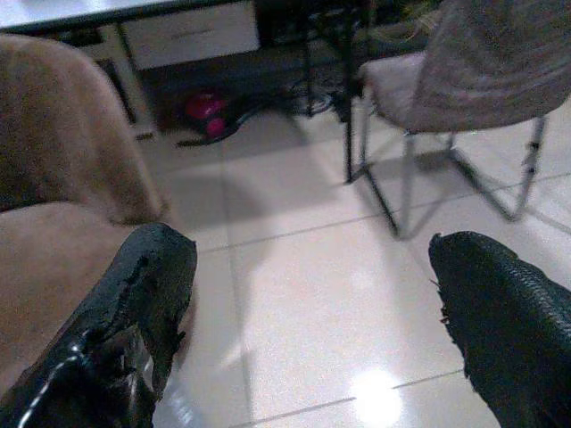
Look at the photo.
1. Please identify which of the spot at (373,269) and the spot at (450,242) is nearest the camera.
the spot at (450,242)
2. Checking: how far is the spot at (450,242) from the spot at (403,94), in centimetres?
95.8 centimetres
3. Of the spot at (77,126) and the spot at (29,176), which has the smaller depth?
the spot at (77,126)
4. depth from camera for the spot at (260,332)
(in centimetres)
96.5 centimetres
